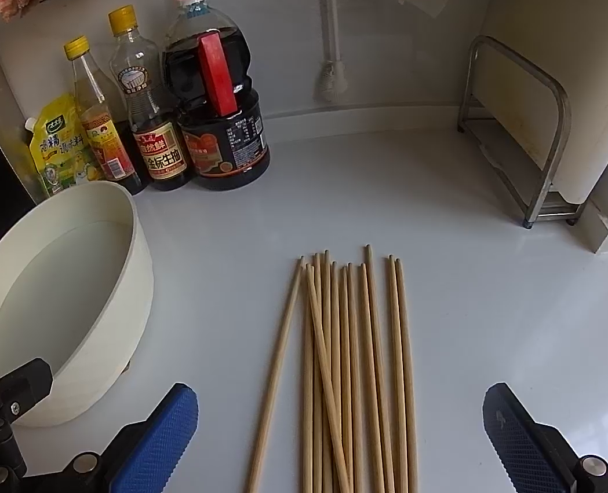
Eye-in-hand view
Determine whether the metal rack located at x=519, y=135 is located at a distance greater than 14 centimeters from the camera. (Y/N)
Y

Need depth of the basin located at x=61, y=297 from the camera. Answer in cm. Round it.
Estimated at 33 centimeters.

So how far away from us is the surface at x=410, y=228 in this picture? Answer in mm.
361 millimeters, roughly.

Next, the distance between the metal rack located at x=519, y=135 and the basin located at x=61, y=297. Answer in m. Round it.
It comes to 0.55 meters.

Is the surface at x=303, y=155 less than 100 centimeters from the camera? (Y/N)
Y

